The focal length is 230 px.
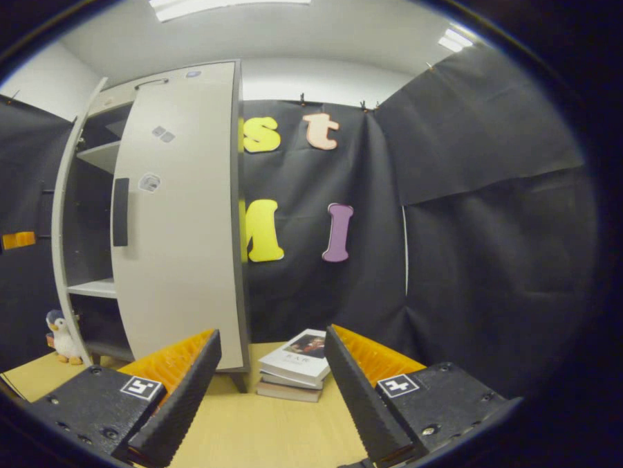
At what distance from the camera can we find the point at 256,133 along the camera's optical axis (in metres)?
0.923

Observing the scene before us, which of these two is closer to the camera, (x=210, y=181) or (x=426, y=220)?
(x=210, y=181)

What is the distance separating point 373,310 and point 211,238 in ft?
3.048

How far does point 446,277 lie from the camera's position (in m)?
0.816

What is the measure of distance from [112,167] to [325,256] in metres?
0.948

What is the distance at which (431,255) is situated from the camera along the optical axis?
0.900 metres

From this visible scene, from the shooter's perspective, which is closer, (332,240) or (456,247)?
(456,247)

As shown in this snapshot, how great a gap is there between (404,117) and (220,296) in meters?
1.176

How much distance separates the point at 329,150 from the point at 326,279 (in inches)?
27.19

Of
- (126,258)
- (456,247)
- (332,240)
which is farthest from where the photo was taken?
(332,240)

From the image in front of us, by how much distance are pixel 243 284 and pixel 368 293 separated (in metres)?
0.770

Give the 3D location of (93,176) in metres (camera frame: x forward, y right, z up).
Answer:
(0.426, -0.682, 0.235)

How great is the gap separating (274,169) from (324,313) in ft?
2.584

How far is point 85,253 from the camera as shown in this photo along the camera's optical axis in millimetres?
406

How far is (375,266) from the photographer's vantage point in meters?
1.043

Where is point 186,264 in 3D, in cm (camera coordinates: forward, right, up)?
(37.3, -23.9, -6.5)

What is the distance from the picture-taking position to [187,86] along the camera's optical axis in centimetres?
39.7

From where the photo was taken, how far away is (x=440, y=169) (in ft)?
2.593

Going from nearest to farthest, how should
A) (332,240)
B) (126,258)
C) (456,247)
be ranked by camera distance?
(126,258)
(456,247)
(332,240)

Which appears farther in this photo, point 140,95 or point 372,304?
point 372,304

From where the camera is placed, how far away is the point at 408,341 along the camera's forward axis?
0.990 m

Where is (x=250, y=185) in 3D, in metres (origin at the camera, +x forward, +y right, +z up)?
(0.894, -0.252, 0.239)

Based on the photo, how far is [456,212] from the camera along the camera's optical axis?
75.6 centimetres
